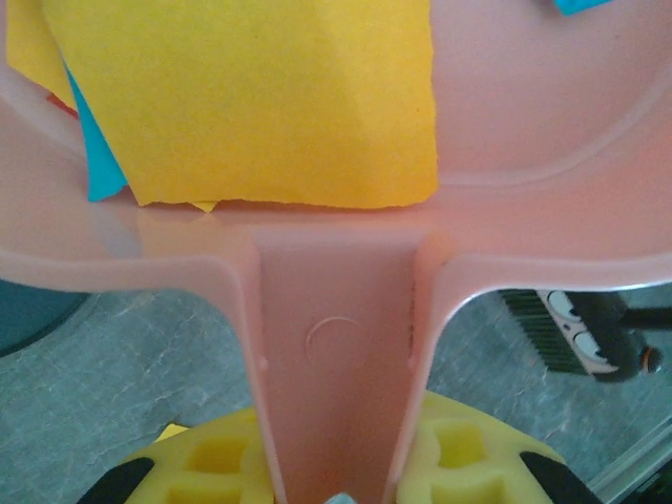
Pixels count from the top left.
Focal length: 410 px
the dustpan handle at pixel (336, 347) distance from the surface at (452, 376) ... 42.9 cm
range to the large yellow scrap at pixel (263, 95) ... 6.3 cm
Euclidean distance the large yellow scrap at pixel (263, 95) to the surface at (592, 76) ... 5.6 cm
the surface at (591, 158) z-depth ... 7.3 cm
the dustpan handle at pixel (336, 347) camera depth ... 6.3 cm
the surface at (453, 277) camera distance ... 5.3 cm
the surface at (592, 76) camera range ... 7.0 cm
